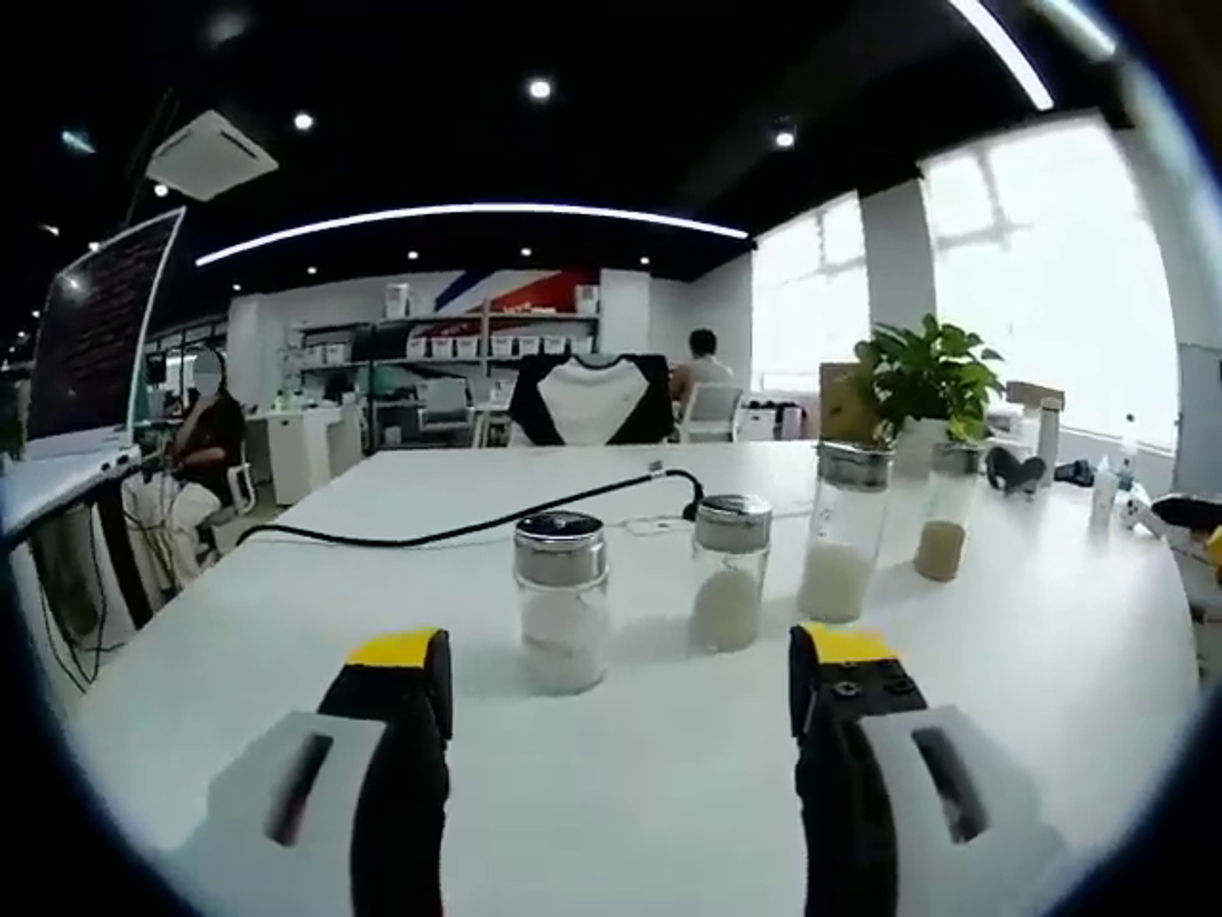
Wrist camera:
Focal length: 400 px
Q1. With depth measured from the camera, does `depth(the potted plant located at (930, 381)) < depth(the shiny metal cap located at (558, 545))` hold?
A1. no

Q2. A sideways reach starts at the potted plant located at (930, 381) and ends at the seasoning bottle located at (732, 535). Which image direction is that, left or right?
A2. left

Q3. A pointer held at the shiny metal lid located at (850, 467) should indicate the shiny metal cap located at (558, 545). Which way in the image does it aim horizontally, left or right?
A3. left

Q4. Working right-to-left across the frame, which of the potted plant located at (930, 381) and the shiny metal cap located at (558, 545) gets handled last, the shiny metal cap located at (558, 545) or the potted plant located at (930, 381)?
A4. the shiny metal cap

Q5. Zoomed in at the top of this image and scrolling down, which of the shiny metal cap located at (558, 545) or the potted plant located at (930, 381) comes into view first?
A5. the potted plant

